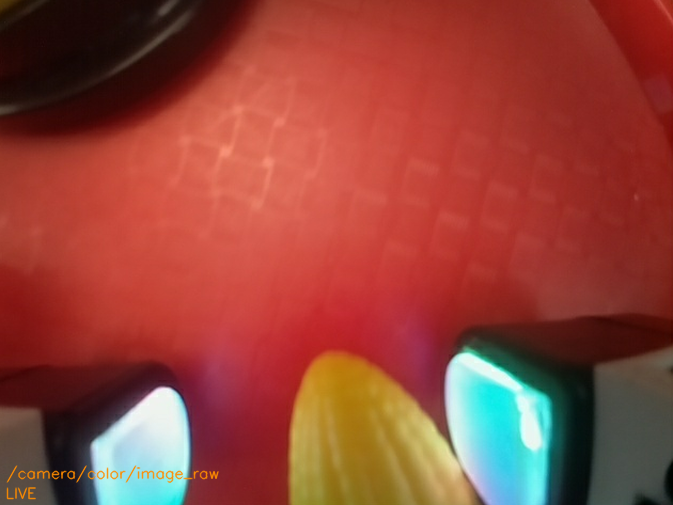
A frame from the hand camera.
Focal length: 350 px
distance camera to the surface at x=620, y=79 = 78 mm.
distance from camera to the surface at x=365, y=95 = 73 mm.
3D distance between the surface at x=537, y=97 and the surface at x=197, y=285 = 83 mm.
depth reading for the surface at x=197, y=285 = 69 mm.
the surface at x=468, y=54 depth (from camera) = 75 mm.
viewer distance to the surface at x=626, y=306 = 76 mm.
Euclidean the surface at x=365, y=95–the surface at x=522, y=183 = 38 mm.
